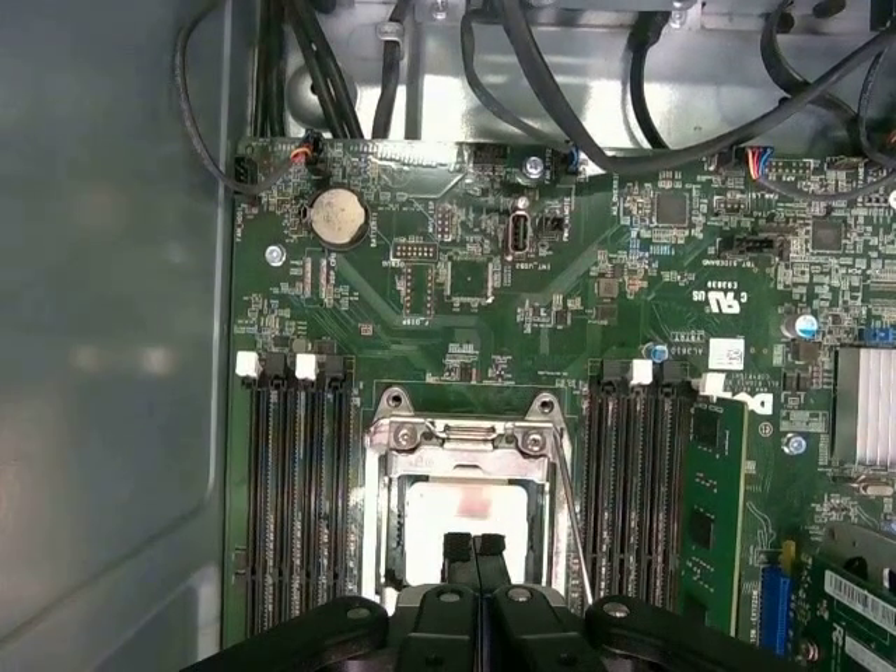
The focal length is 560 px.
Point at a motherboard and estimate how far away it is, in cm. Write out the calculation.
Location: (471, 322)
Opposite edges: (230, 391), (886, 403)
Span in the image = sqrt((886 - 230)^2 + (403 - 391)^2) = 656 px
Real span: about 23.6 cm
Distance = focal length * real span / span in the image = 560 * 23.6 / 656 = 20.1 cm
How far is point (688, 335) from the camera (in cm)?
20.4
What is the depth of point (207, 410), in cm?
19.7
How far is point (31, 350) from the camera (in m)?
0.113
